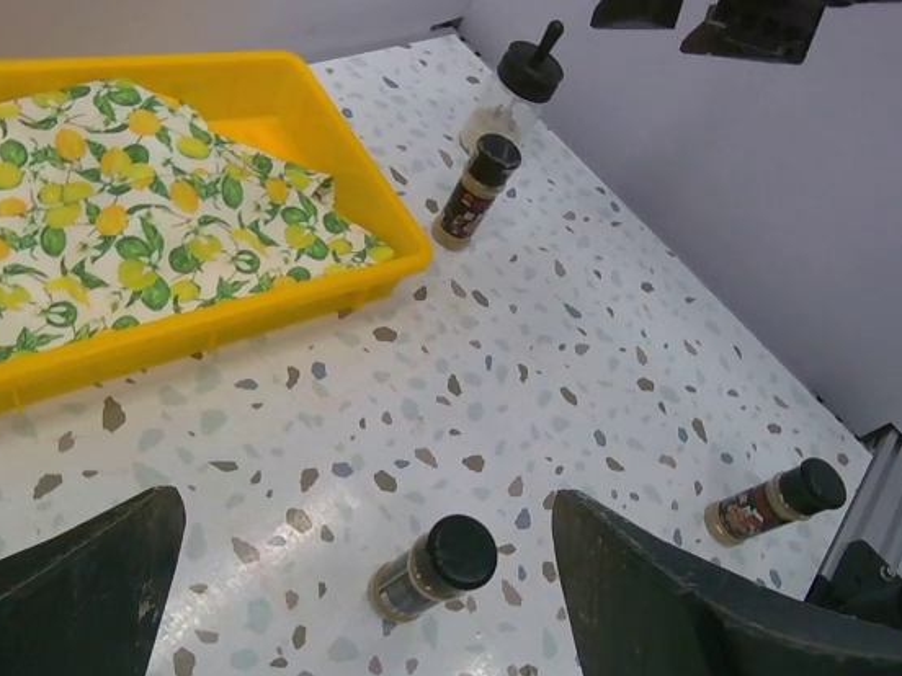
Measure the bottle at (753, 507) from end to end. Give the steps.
Real size ≈ 11.1 cm
Opposite edges: (706, 525), (840, 477)
Apparent size = sqrt((840 - 706)^2 + (525 - 477)^2) = 142 px
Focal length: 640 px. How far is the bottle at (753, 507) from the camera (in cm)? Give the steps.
Distance = focal length * real size / apparent size = 640 * 11.1 / 142 = 50.0 cm
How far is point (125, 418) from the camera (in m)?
0.413
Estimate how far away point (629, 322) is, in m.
0.651
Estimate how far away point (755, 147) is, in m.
0.684
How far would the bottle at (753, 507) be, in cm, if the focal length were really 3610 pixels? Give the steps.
Distance = focal length * real size / apparent size = 3610 * 11.1 / 142 = 282.2 cm
